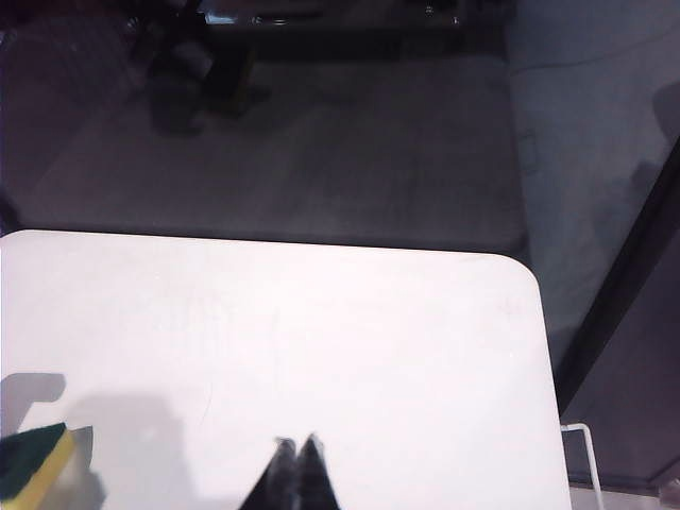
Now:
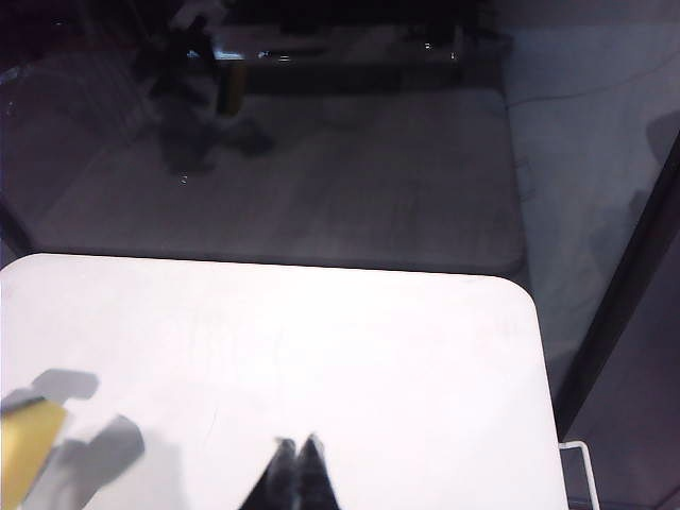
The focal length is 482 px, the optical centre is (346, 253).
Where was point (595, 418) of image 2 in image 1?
[593, 395]
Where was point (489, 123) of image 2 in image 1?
[492, 92]
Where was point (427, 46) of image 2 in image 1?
[428, 10]
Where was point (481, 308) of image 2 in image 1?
[481, 285]
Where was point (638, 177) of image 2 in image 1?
[643, 150]
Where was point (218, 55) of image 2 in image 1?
[209, 19]
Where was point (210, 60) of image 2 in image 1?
[202, 24]
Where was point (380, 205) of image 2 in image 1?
[379, 179]
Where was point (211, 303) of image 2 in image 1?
[206, 280]
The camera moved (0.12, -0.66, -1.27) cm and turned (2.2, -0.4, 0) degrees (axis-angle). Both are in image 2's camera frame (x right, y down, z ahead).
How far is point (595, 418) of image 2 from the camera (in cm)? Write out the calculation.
Match in image 1: (593, 395)
Lens distortion: small
With the camera's turn undone = (593, 395) rotated by (-2.2, 0.4, 0) degrees = (600, 416)
Parallax in x = 600 - 595 = 5 px, too small to triangulate
Depth ~ 75.0 cm
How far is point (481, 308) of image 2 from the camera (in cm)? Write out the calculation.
Match in image 1: (481, 285)
Lens distortion: small
With the camera's turn undone = (481, 285) rotated by (-2.2, 0.4, 0) degrees = (485, 304)
Parallax in x = 485 - 481 = 4 px, too small to triangulate
Depth ~ 57.9 cm
